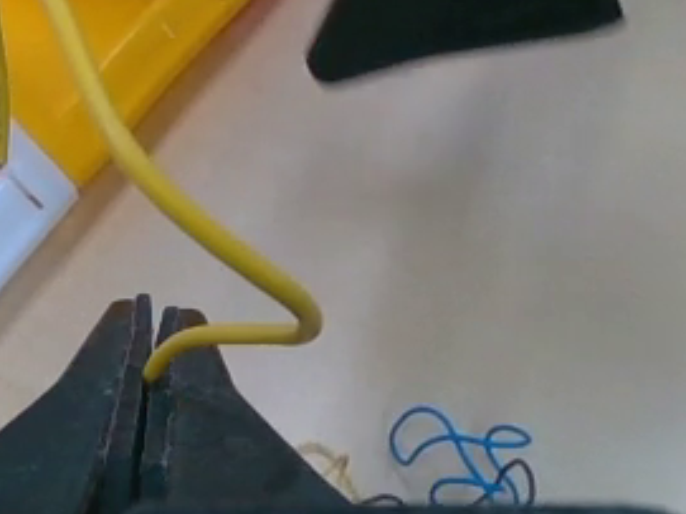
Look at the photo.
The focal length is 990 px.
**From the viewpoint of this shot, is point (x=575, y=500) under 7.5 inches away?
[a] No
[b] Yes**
a

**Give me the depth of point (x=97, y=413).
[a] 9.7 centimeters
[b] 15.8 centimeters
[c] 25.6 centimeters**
a

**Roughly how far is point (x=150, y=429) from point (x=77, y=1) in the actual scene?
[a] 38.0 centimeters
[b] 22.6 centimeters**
a

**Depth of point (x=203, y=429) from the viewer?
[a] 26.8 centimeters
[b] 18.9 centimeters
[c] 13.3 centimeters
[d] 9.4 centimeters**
d

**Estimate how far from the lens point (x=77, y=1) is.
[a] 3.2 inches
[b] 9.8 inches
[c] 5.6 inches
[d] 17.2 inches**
d

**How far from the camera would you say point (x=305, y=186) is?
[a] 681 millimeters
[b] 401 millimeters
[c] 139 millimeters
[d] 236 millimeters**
b

